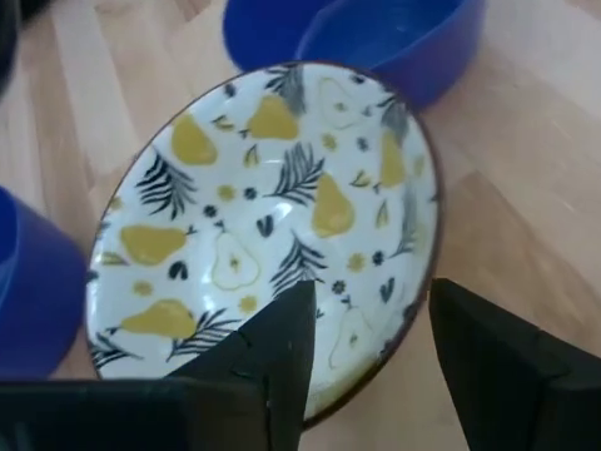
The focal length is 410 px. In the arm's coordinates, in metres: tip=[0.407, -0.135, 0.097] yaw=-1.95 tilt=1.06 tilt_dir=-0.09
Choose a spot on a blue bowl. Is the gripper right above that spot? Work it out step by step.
Blue bowl: at (435, 31)
Going straight down, the gripper lands at: (429, 354)
Offset right in the picture ~ 0.033 m
Offset up in the picture ~ 0.079 m
Picture right, in the arm's axes = (cos(yaw), sin(yaw)) = (cos(-1.95), sin(-1.95)) = (-0.370, -0.929)
Picture up, in the arm's axes = (-sin(yaw), cos(yaw)) = (0.929, -0.370)
Move = offset right * picture right + offset up * picture up = 0.033 * (-0.370, -0.929) + 0.079 * (0.929, -0.370) = (0.061, -0.060) m
Goal = tip + move = (0.407, -0.135) + (0.061, -0.060) = (0.468, -0.195) m
Distance to move = sqrt(0.061**2 + (-0.060)**2) = 0.086 m
Lined up (within 0.02 m)? 0.086 >= 0.02, so no
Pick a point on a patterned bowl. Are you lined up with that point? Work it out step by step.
Patterned bowl: at (277, 194)
Going straight down, the gripper lands at: (429, 354)
Offset right in the picture ~ -0.044 m
Offset up in the picture ~ 0.061 m
Picture right, in the arm's axes = (cos(yaw), sin(yaw)) = (cos(-1.95), sin(-1.95)) = (-0.370, -0.929)
Picture up, in the arm's axes = (-sin(yaw), cos(yaw)) = (0.929, -0.370)
Move = offset right * picture right + offset up * picture up = -0.044 * (-0.370, -0.929) + 0.061 * (0.929, -0.370) = (0.073, 0.018) m
Goal = tip + move = (0.407, -0.135) + (0.073, 0.018) = (0.480, -0.117) m
Distance to move = sqrt(0.073**2 + 0.018**2) = 0.075 m
Lined up (within 0.02 m)? 0.075 >= 0.02, so no
